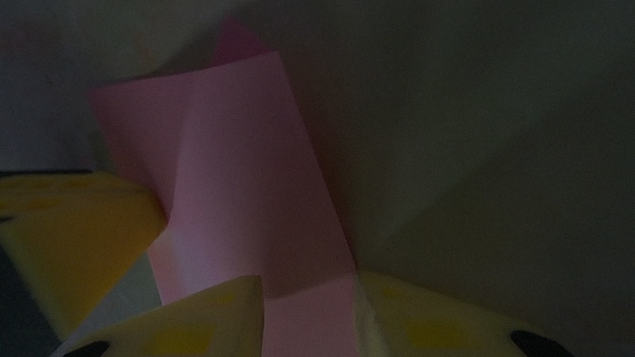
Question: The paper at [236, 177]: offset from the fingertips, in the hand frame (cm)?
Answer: Left 1.8 cm, then up 1.7 cm, then forward 2.1 cm

